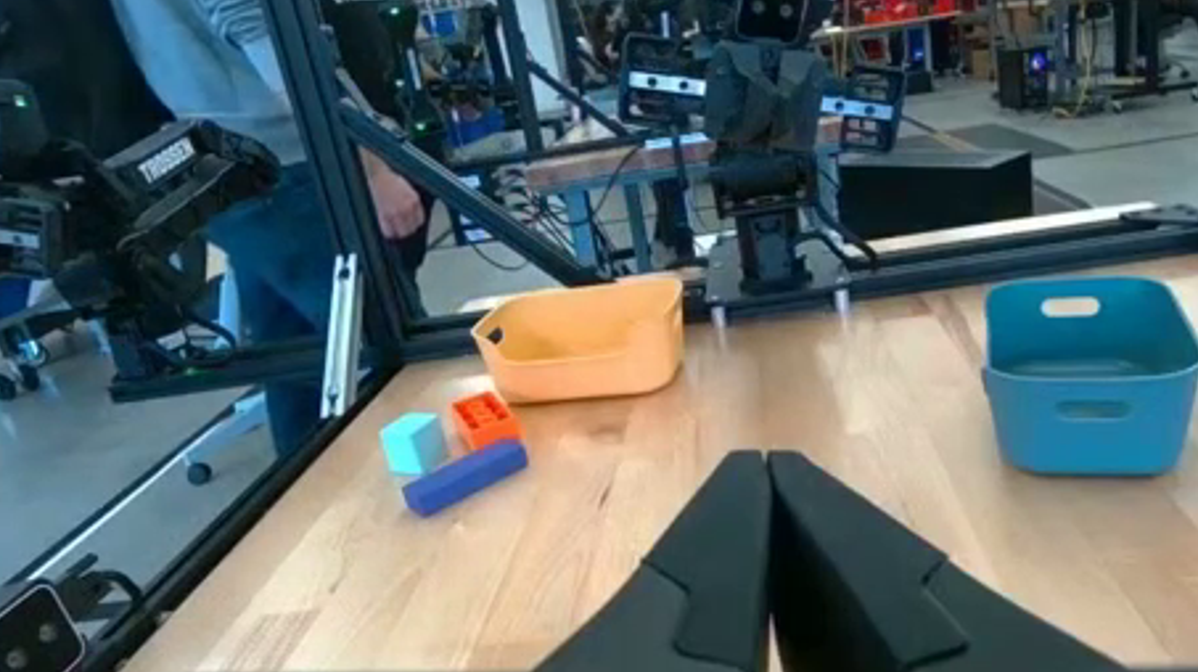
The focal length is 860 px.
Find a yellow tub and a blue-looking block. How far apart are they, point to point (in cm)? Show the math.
Yellow tub: at (617, 353), depth ≈ 60.8 cm
Blue-looking block: at (498, 459), depth ≈ 53.5 cm
Difference in the image plane ≈ 9.4 cm
Depth difference = 60.8 - 53.5 = 7.3 cm
Straight-line distance = √(difference in the image plane² + depth difference²) = √(9.4² + 7.3²) = 11.9 cm
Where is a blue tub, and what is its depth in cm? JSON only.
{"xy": [1085, 432], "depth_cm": 41.8}
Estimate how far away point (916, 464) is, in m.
0.474
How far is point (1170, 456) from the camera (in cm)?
42.0
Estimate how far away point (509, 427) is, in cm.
57.2
